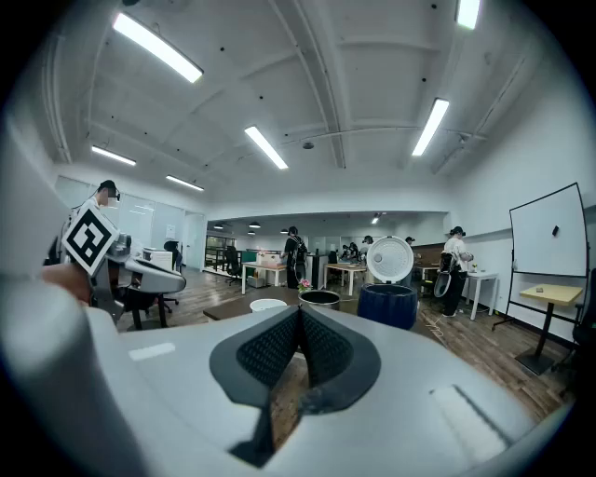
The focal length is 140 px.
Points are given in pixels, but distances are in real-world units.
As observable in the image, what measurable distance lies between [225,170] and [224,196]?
105.5 centimetres

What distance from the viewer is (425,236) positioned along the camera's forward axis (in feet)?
11.49

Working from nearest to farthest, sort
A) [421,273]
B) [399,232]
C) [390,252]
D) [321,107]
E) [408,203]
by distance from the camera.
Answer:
[390,252]
[321,107]
[408,203]
[421,273]
[399,232]

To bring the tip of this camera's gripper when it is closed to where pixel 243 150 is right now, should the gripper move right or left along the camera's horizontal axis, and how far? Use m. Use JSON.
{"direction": "left", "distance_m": 1.505}

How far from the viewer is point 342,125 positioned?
6.897 ft

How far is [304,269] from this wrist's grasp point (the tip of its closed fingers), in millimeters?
3069

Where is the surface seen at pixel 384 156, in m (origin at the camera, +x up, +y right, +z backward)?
(1.924, 1.980, -2.799)

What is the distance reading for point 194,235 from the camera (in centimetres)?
489.3

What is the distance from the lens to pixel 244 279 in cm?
302.7

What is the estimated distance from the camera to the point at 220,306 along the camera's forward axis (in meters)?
0.78

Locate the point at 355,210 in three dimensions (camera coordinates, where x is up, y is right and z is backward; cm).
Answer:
(64.4, 130.8, -323.4)

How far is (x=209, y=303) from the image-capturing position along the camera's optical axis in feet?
7.46

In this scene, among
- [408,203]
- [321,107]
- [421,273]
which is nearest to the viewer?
[321,107]

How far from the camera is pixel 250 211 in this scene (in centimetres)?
435.0

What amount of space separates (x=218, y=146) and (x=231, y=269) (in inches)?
131.99

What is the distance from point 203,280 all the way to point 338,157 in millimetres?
5110

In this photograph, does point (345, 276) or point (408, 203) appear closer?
point (408, 203)

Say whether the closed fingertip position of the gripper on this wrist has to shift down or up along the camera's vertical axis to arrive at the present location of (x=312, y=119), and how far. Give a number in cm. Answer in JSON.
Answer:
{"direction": "up", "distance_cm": 229.0}

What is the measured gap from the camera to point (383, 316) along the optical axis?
490 millimetres

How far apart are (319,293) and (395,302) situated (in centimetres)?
43.1

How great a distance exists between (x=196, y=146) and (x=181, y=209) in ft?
8.05

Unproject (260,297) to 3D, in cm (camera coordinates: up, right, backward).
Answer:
(-47.7, -31.8, -102.9)

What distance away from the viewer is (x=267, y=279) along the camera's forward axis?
3.88 m

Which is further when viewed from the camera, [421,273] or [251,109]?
[421,273]

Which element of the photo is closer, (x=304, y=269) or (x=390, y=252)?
(x=390, y=252)

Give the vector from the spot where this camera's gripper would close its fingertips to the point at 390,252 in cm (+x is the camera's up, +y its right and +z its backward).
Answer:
(-3.5, 52.3, -62.2)

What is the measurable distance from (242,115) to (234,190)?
9.696 feet
